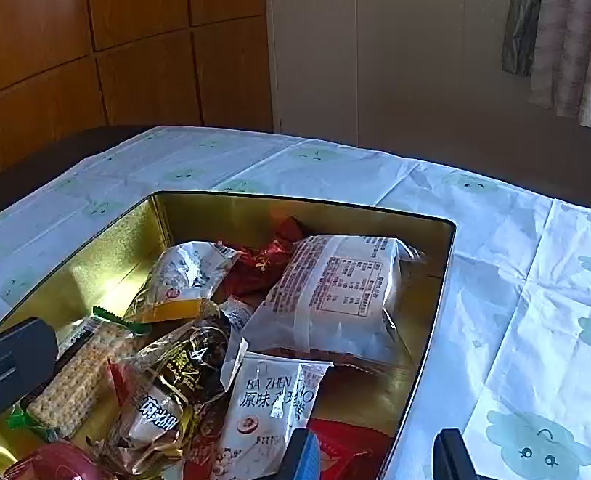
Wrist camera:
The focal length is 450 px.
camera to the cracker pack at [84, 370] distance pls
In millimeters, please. Maybe 256 mm.
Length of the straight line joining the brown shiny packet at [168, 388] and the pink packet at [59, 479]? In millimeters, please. I get 79 mm.
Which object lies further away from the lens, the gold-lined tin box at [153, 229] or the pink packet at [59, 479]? Probably the gold-lined tin box.
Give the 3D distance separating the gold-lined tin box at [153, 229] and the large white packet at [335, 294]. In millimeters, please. ~236 mm
